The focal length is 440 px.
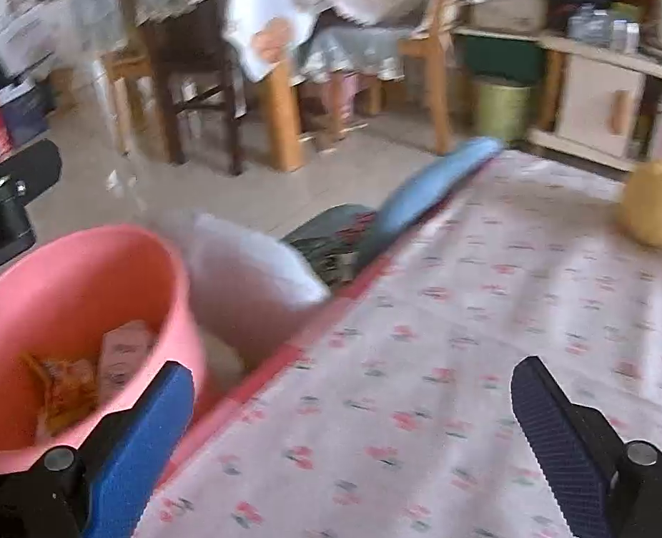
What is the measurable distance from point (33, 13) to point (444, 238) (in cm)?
317.3

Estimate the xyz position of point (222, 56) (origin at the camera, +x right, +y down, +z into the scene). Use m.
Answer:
(-0.336, -0.635, 1.195)

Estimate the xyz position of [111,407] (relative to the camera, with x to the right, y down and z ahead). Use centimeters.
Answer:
(-10.9, 6.9, 19.2)

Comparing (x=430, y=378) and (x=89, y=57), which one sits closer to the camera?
(x=430, y=378)

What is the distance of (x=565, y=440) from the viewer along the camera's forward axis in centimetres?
7.7

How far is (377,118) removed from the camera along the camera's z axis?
1.714 metres

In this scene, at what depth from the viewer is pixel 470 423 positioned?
227mm

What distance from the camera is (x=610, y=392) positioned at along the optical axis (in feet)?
0.737

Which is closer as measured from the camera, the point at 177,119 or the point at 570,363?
the point at 570,363

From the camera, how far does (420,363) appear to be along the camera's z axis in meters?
0.264

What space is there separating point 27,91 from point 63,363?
2820 mm

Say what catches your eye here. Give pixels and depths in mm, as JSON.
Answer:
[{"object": "green bin", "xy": [500, 106], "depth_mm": 1345}, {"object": "bucket", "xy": [68, 318], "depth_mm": 343}, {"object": "floral tablecloth", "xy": [497, 382], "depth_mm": 245}]

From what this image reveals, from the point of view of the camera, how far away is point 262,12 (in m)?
1.080

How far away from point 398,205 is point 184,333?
22.2 cm

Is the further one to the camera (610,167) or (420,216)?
(610,167)

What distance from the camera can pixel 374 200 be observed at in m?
1.253

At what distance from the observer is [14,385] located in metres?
0.296

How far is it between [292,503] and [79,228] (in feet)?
4.796
